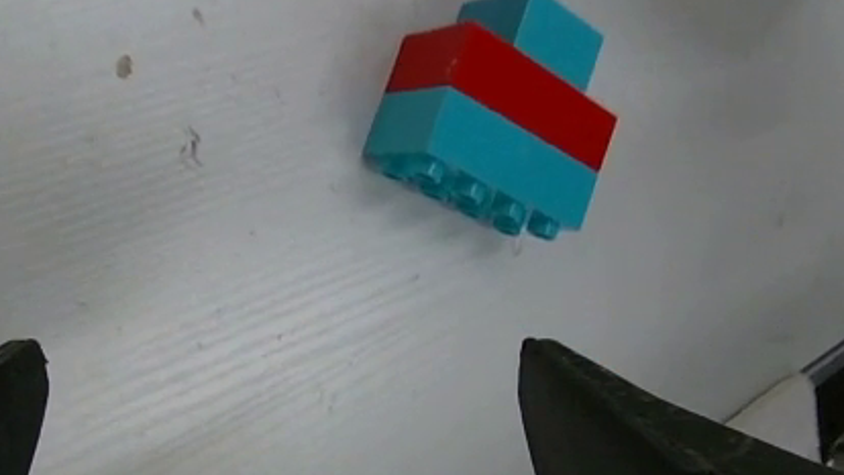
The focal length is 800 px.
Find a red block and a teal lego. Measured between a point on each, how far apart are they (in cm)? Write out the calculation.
Red block: pixel (461, 56), depth ≈ 21.5 cm
Teal lego: pixel (531, 19), depth ≈ 22.4 cm
Gap across the image ≈ 2.5 cm
Depth gap = 22.4 - 21.5 = 0.9 cm
Straight-line distance = √(gap across the image² + depth gap²) = √(2.5² + 0.9²) = 2.7 cm
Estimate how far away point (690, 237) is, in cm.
31.5
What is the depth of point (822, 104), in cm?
34.5
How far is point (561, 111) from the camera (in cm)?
23.3
